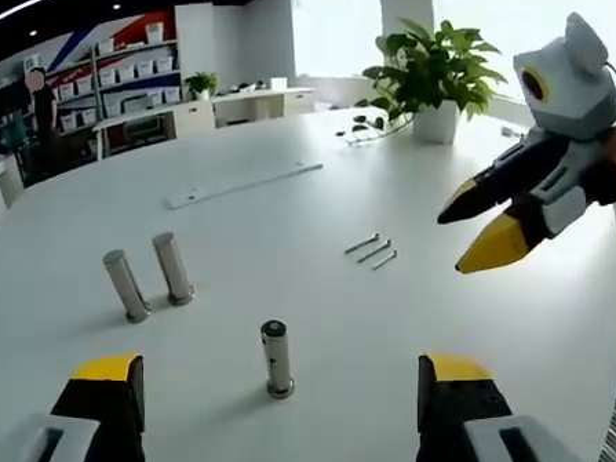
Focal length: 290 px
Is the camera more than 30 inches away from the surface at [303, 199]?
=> no
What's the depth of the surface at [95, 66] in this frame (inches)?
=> It's 130.5 inches away.
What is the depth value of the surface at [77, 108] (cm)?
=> About 343.8 centimeters from the camera.
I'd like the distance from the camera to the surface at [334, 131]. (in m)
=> It's 0.842 meters away.
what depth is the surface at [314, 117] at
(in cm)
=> About 107.8 centimeters.
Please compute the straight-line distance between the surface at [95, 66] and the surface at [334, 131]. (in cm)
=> Looks like 494.4 centimeters.
